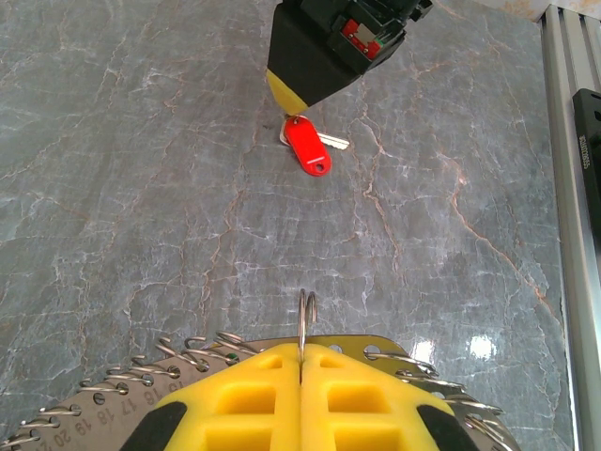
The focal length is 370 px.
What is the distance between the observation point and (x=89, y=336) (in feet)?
0.588

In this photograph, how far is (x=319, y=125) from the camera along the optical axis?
29.2cm

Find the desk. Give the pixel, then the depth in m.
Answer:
[141, 188], 0.231 m

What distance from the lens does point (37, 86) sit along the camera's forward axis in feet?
0.866

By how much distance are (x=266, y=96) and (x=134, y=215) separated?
14.7 cm

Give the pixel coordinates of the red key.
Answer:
[308, 150]

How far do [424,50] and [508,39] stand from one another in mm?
129

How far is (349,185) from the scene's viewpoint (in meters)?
0.262

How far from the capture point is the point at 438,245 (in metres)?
0.246

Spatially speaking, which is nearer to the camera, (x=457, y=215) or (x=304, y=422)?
(x=304, y=422)

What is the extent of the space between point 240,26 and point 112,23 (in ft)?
0.371

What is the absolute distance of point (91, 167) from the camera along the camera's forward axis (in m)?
0.233

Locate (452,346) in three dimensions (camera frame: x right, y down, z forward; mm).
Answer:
(89, 68, 208)

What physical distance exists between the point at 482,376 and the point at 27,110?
0.332 meters

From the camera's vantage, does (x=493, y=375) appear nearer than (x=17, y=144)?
Yes

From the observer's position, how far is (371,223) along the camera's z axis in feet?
0.810

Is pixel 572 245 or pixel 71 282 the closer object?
pixel 71 282

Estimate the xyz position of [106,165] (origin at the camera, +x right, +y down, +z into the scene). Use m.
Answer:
(-0.122, -0.039, 0.236)

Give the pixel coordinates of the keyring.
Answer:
(305, 315)

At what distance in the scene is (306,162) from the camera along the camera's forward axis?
0.856 feet
